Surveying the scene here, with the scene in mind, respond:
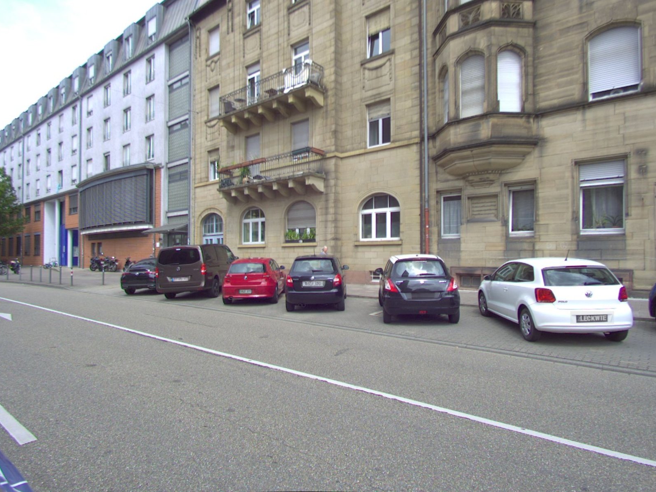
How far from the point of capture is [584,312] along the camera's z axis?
6.96 meters

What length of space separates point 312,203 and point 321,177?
4.20ft

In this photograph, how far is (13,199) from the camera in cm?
4268

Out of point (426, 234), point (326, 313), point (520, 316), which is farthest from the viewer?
point (426, 234)

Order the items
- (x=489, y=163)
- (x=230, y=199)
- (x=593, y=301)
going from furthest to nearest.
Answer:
1. (x=230, y=199)
2. (x=489, y=163)
3. (x=593, y=301)

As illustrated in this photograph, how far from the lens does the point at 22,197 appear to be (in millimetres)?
47585

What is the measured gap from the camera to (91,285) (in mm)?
20780

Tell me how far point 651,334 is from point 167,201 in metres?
26.1

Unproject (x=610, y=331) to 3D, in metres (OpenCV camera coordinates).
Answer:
(4.66, 1.37, 6.99)

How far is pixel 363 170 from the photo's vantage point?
55.4 ft

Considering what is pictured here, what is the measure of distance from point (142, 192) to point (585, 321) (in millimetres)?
31409

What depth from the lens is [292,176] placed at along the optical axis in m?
17.7

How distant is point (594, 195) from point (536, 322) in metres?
7.35

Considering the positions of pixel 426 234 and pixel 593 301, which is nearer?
pixel 593 301

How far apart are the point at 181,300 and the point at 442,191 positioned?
10100 millimetres

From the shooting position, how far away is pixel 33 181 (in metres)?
45.3

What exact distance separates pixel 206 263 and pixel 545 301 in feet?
33.6

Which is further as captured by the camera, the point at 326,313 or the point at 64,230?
the point at 64,230

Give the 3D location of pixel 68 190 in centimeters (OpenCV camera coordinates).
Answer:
(-2498, -514, 3824)

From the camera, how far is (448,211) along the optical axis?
49.3ft

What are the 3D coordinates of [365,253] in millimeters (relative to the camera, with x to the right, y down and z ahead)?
(1536, 308, 16732)

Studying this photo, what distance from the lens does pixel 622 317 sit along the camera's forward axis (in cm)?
692

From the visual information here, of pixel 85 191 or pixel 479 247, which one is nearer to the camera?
pixel 479 247
